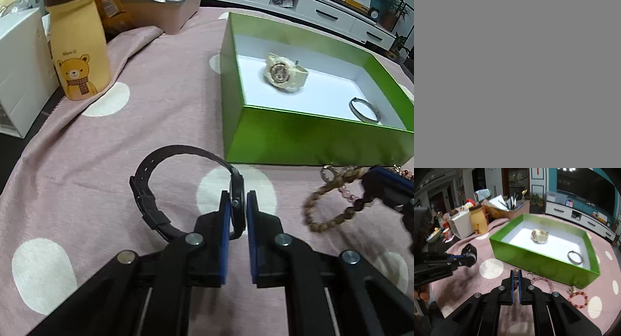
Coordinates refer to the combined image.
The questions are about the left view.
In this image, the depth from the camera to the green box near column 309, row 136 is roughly 172 mm.
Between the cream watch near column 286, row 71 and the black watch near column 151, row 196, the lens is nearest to the black watch.
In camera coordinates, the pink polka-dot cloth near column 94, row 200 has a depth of 172 mm.
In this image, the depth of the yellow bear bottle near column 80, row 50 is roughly 181 mm.
